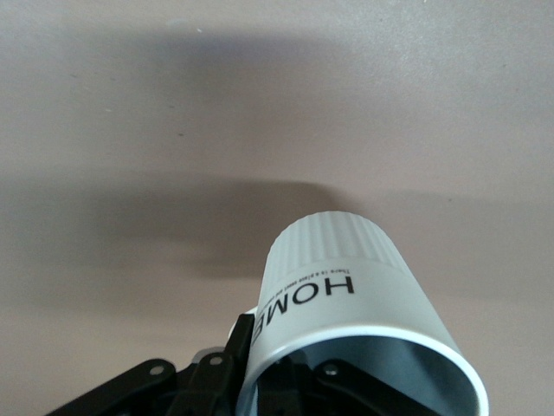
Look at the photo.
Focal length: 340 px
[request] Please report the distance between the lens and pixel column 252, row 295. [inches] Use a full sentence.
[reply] Seen from the camera, pixel column 252, row 295 lies at a depth of 11.3 in.
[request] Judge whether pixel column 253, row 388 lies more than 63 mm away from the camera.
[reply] Yes.
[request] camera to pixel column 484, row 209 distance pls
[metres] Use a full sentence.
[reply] From the lens, pixel column 484, row 209 is about 0.233 m away.
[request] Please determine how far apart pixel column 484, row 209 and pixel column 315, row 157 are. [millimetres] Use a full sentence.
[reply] Measured point to point, pixel column 484, row 209 and pixel column 315, row 157 are 124 mm apart.
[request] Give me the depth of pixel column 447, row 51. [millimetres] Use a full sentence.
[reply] Pixel column 447, row 51 sits 192 mm from the camera.
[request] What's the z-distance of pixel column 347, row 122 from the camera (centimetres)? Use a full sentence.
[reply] Pixel column 347, row 122 lies at roughly 21.5 cm from the camera.
